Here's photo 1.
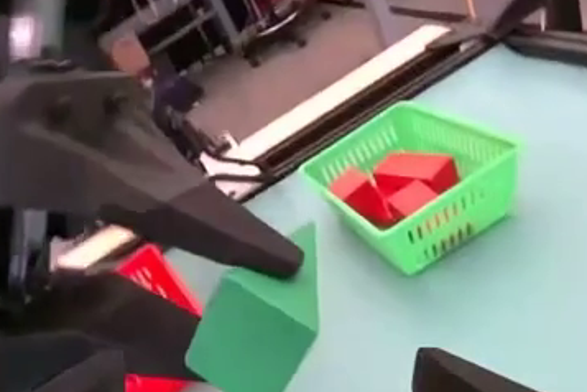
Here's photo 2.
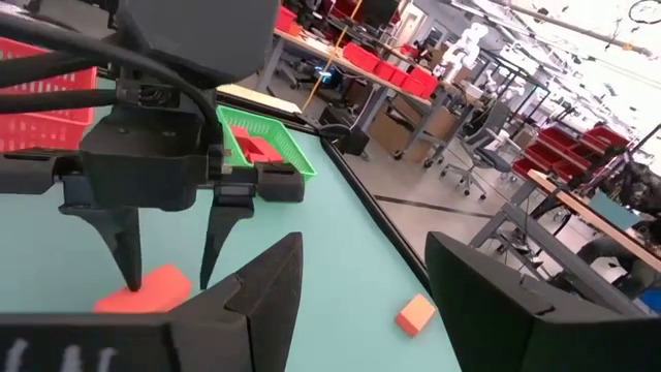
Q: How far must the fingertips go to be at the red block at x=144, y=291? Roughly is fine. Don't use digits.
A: two hundred eight millimetres
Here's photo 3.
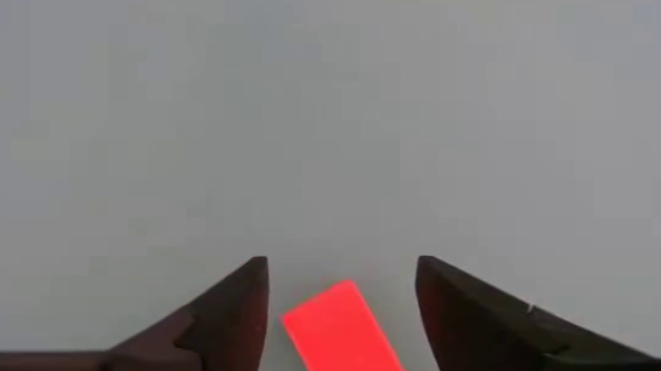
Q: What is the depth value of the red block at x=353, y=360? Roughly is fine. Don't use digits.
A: one hundred thirty-one millimetres
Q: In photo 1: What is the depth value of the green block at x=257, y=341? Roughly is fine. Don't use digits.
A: one hundred twenty-eight millimetres
